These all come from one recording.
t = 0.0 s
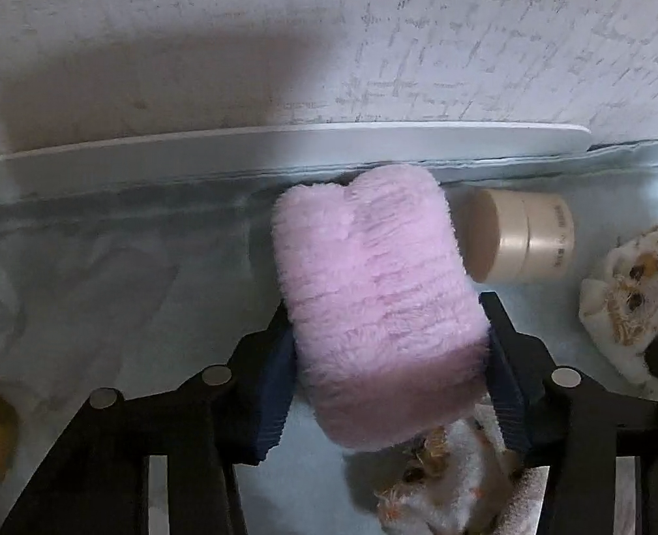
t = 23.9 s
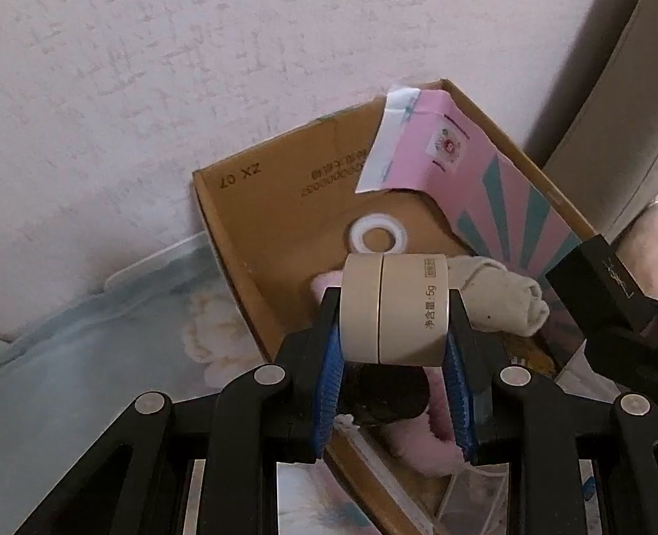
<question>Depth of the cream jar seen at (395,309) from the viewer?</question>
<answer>10.7 centimetres</answer>
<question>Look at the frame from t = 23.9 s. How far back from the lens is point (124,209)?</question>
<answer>22.3 centimetres</answer>
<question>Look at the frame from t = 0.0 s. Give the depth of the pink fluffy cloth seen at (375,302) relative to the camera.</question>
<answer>10.0 centimetres</answer>
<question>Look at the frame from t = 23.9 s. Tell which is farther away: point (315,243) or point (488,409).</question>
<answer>Point (315,243)</answer>
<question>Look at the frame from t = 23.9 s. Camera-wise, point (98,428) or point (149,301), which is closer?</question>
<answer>Point (98,428)</answer>
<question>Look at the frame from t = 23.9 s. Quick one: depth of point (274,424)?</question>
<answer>7.6 centimetres</answer>
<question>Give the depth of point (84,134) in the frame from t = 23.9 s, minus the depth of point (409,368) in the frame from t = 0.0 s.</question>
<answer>7.6 centimetres</answer>
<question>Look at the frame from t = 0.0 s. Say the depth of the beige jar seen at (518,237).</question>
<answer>12.3 centimetres</answer>
